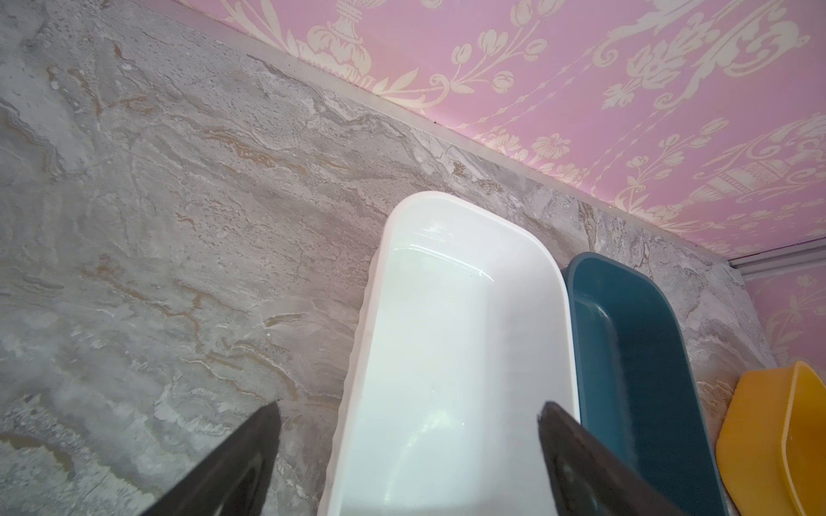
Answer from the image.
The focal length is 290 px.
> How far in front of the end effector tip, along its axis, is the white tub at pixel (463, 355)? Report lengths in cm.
12.4 cm
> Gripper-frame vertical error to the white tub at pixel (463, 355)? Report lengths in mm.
Down: 98 mm
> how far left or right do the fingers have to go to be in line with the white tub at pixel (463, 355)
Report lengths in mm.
Right: 48 mm
